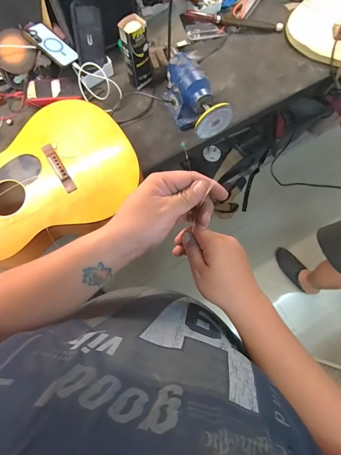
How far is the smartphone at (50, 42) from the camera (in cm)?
83.1
